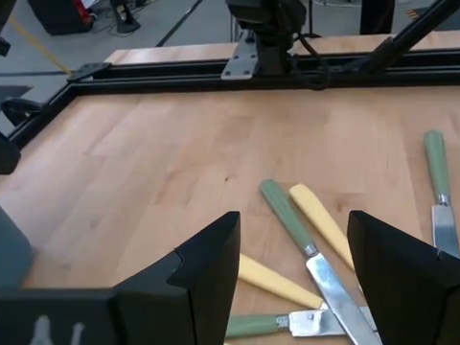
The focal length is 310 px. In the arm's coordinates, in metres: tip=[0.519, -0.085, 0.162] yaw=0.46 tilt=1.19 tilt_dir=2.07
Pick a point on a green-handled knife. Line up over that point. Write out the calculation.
Green-handled knife: at (290, 225)
Going straight down, the gripper lands: below the image
Gap right in the image ≈ -0.001 m
Gap up in the image ≈ 0.119 m
Image right, in the arm's axes = (cos(yaw), sin(yaw)) = (cos(0.46), sin(0.46)) = (0.896, 0.444)
Image up, in the arm's axes = (-sin(yaw), cos(yaw)) = (-0.444, 0.896)
Move = gap right × image right + gap up × image up = -0.001 × (0.896, 0.444) + 0.119 × (-0.444, 0.896) = (-0.054, 0.106) m
Target = tip + move = (0.519, -0.085) + (-0.054, 0.106) = (0.465, 0.021) m
Distance to move = √((-0.054)² + 0.106²) = 0.119 m
Already lined up (within 0.02 m)? 0.119 ≥ 0.02, so no
